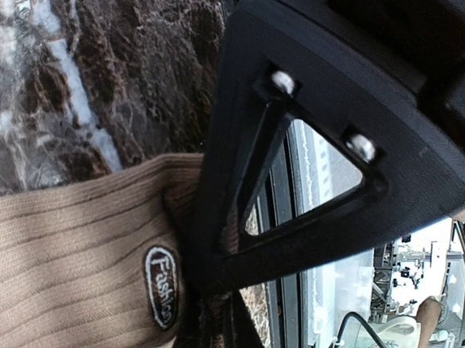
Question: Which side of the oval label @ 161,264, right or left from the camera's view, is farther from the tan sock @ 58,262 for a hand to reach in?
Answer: right

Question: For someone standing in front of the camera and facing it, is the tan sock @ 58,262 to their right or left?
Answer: right

